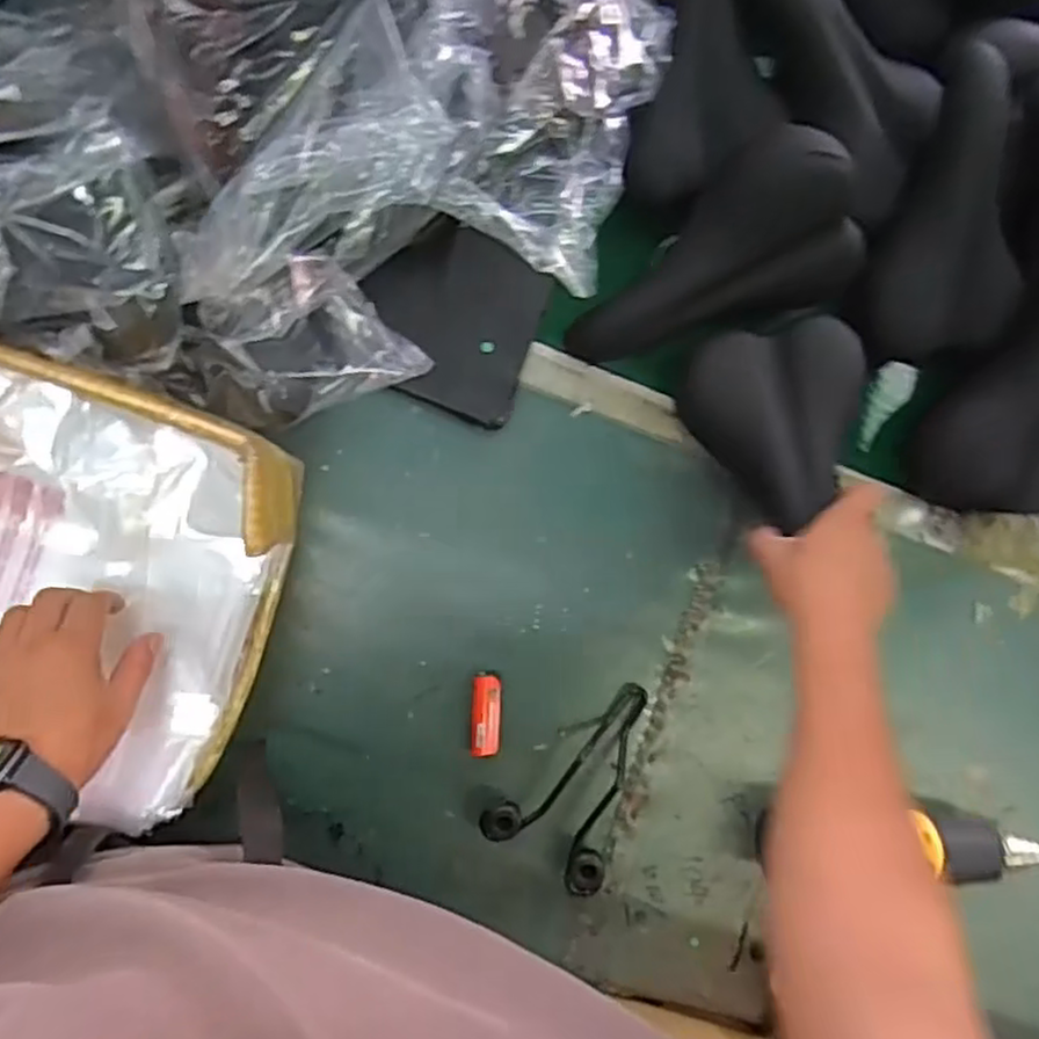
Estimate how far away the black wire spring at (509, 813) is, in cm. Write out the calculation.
Opposite edges: (637, 684), (575, 895)
True size ≈ 19.6 cm
Size in the image = √((637 − 575)² + (895 − 684)²) = 220 px
Focal length ≈ 830 px
Distance = focal length × true size ÷ size in the image = 830 × 19.6 ÷ 220 = 73.9 cm
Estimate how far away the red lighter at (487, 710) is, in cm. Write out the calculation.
Opposite edges: (487, 673), (485, 758)
True size ≈ 7.6 cm
Size in the image = √((487 − 485)² + (758 − 673)²) = 85 px
Distance = focal length × true size ÷ size in the image = 830 × 7.6 ÷ 85 = 74.2 cm
